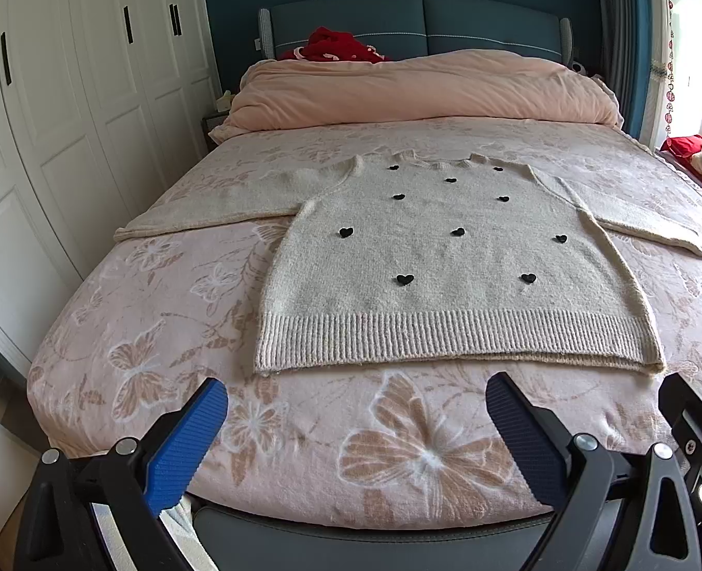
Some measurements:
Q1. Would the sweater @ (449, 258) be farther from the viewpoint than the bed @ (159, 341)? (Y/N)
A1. Y

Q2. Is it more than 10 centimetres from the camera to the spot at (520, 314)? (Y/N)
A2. Y

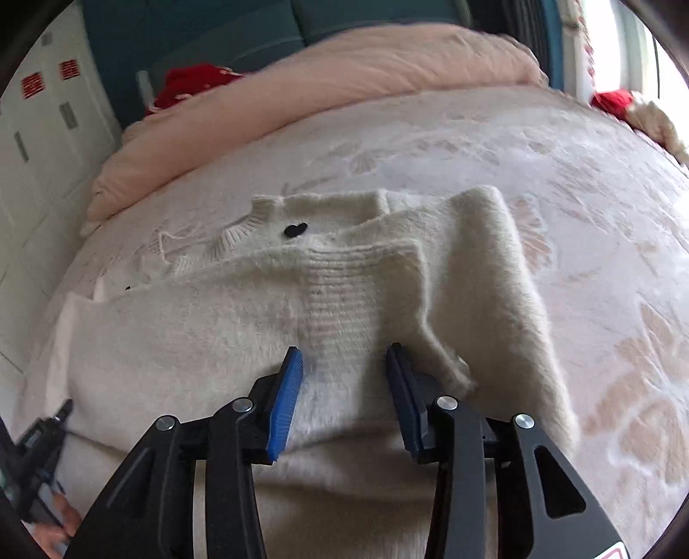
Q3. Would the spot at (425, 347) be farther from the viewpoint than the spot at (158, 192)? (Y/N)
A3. N

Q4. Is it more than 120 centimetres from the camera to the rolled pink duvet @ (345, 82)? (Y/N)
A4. N

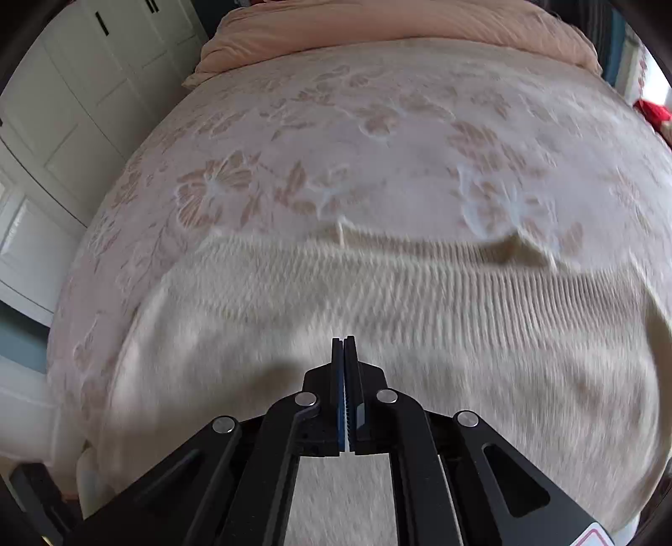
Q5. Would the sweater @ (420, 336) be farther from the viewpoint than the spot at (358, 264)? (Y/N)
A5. N

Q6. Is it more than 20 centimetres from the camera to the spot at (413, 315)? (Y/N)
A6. N

